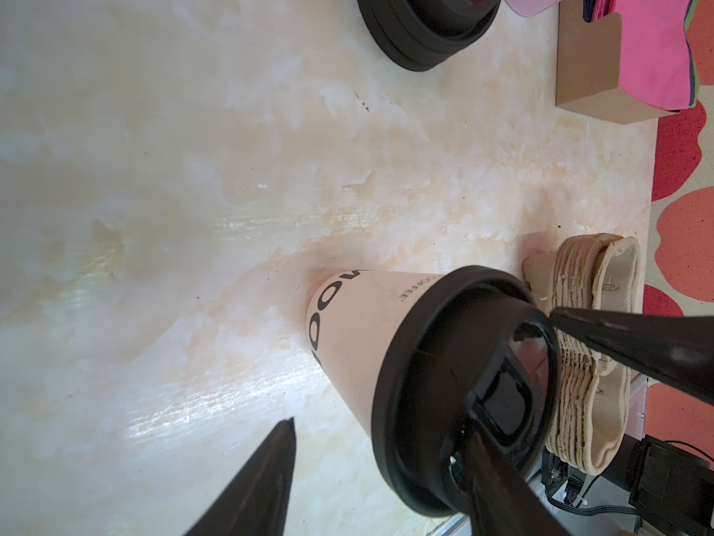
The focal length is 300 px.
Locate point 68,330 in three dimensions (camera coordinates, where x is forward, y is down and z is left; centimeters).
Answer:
(13.9, 2.5, 12.4)

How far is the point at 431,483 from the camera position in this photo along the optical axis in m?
0.09

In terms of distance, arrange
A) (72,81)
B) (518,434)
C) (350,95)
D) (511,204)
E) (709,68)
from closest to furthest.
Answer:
(518,434) → (72,81) → (350,95) → (511,204) → (709,68)

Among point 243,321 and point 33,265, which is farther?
point 243,321

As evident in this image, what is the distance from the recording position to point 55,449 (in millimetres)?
142

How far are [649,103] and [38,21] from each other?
0.52 meters

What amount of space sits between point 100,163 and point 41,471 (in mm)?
127

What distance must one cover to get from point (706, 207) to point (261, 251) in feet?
2.40

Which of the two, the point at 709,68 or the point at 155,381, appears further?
the point at 709,68

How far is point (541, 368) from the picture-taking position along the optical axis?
4.13 inches

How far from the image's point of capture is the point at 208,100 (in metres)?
0.15

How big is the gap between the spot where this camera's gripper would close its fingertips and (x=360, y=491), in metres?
0.17

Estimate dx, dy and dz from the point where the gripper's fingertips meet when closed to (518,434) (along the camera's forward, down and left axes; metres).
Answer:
(0.004, 0.005, -0.049)

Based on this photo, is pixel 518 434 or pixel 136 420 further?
pixel 136 420

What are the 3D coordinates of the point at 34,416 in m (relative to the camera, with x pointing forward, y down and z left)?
(0.137, 0.059, 0.135)

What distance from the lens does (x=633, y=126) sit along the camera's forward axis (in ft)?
1.36

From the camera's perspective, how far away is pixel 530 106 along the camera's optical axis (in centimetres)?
28.4

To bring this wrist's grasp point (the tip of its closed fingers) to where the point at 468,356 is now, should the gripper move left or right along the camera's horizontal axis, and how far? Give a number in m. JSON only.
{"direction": "right", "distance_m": 0.028}

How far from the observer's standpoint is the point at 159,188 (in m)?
0.15

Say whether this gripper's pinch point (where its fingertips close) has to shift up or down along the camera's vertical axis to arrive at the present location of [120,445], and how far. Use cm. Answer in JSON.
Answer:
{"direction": "down", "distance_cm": 3.1}

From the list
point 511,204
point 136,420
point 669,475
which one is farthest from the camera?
point 669,475

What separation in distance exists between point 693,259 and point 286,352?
2.381 ft

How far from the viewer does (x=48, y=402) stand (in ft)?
0.46

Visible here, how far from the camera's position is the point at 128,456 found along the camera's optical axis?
0.15 metres

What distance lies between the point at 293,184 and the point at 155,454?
0.15 meters

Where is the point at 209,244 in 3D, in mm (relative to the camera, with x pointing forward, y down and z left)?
(161, -11, 76)

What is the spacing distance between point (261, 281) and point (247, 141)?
0.07 metres
